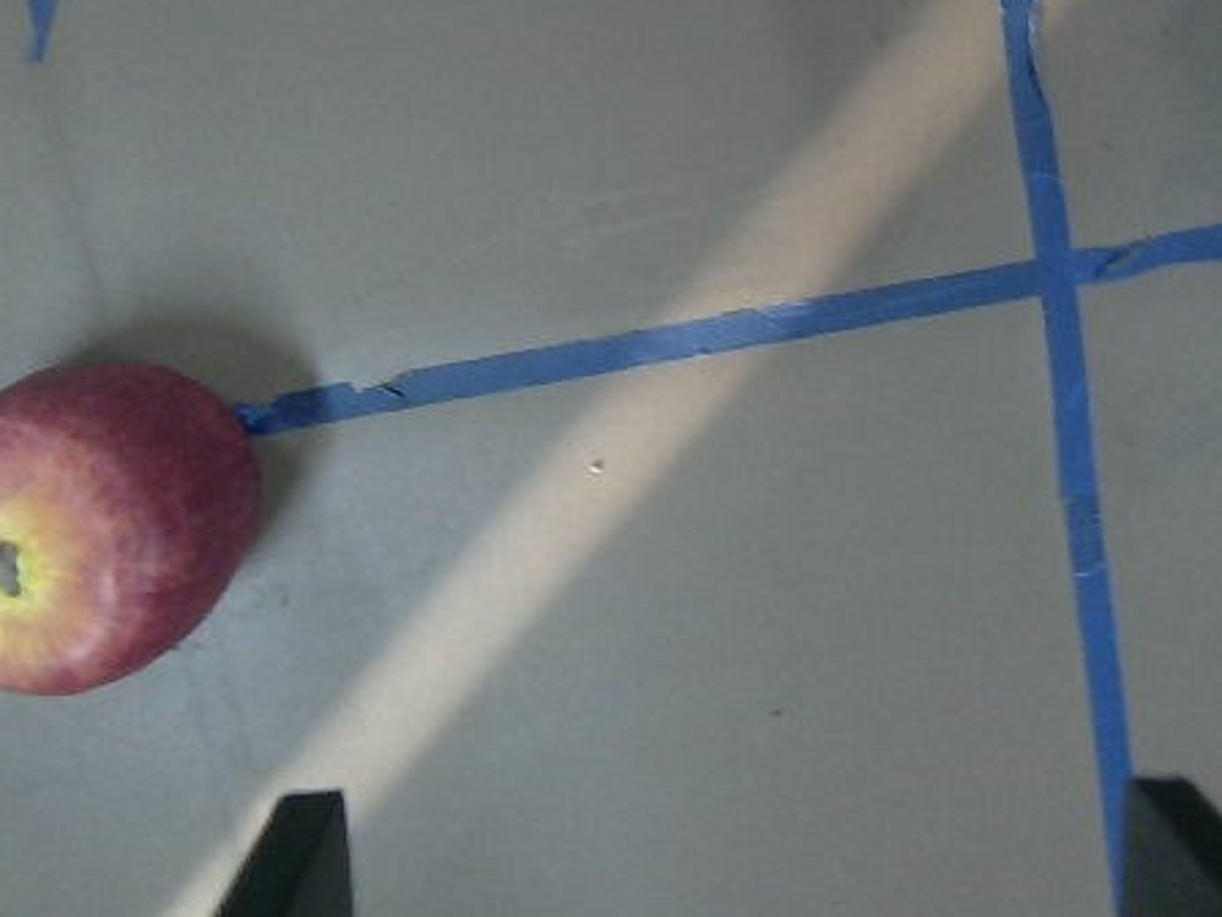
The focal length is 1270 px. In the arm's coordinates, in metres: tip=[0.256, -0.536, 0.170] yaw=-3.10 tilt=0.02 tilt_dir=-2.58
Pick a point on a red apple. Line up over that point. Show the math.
Red apple: at (77, 517)
Going straight down, the gripper lands at: (665, 500)
Offset right in the image: about -0.130 m
Offset up in the image: about 0.014 m
Image right, in the arm's axes = (cos(yaw), sin(yaw)) = (cos(-3.10), sin(-3.10)) = (-0.999, -0.042)
Image up, in the arm's axes = (-sin(yaw), cos(yaw)) = (0.042, -0.999)
Move = offset right * image right + offset up * image up = -0.130 * (-0.999, -0.042) + 0.014 * (0.042, -0.999) = (0.130, -0.009) m
Target = tip + move = (0.256, -0.536) + (0.130, -0.009) = (0.386, -0.545) m
Distance to move = sqrt(0.130^2 + (-0.009)^2) = 0.130 m
Lined up already (within 0.02 m)? 0.130 >= 0.02, so no
